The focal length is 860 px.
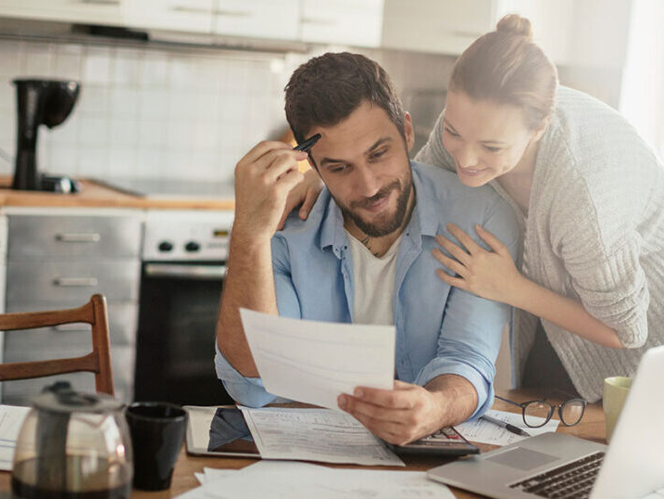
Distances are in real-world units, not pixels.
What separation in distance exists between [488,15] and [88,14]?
1575 millimetres

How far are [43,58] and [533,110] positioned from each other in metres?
2.31

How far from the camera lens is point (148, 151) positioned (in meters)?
3.46

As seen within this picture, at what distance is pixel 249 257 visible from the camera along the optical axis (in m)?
1.50

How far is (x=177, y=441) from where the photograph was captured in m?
1.04

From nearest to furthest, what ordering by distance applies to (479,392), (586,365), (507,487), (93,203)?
(507,487), (479,392), (586,365), (93,203)

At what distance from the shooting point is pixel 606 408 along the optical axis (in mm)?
1382

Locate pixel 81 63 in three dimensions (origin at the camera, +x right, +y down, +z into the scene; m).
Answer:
(-0.95, -0.71, 3.28)

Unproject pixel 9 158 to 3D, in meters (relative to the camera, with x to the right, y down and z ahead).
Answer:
(-1.20, -0.34, 3.20)

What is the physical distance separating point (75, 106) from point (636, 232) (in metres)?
2.29

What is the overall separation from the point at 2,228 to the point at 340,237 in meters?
1.43

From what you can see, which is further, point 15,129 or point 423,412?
point 15,129

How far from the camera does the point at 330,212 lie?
170cm

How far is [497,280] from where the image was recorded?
61.9 inches

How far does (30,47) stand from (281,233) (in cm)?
195

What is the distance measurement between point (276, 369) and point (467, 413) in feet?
1.18

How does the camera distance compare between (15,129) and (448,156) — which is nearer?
(448,156)

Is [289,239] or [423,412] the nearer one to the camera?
[423,412]

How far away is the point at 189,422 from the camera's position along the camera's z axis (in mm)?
1286

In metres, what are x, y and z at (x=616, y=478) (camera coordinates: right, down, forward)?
(0.36, 0.29, 1.08)

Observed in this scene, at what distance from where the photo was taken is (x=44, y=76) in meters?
3.24

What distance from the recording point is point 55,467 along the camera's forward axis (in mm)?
882

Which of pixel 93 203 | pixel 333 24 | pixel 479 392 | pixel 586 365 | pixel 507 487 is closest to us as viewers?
pixel 507 487
